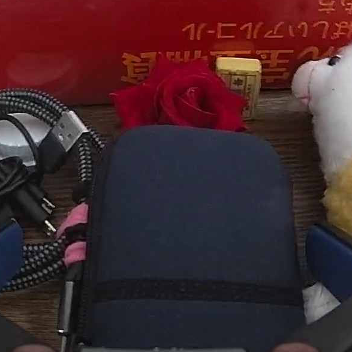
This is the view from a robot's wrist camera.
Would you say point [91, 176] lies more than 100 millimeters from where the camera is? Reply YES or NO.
YES.

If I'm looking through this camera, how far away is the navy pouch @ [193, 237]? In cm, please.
13.5

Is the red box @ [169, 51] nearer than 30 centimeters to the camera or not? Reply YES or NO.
YES.

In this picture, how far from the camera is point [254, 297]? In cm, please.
12.5

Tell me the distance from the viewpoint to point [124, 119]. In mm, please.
191

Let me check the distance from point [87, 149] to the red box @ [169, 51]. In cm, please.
6.5

